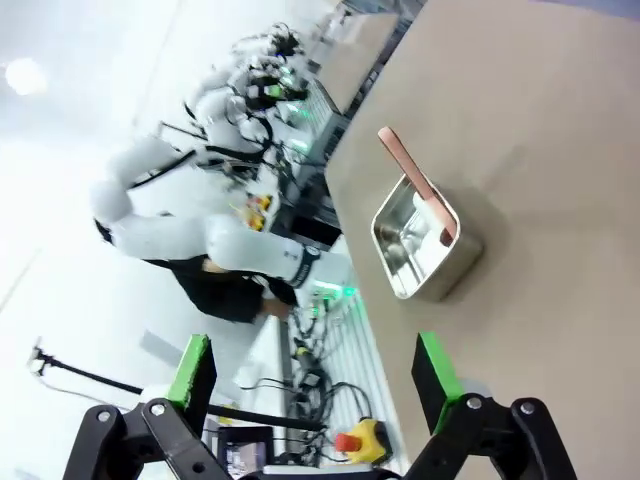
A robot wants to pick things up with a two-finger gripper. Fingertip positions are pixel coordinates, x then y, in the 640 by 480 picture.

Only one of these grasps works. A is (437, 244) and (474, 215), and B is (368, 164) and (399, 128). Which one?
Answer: A

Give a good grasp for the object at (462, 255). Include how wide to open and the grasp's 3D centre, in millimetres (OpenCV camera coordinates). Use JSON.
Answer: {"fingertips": [[433, 243], [479, 216]], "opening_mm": 79, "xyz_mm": [164, -20, 424]}

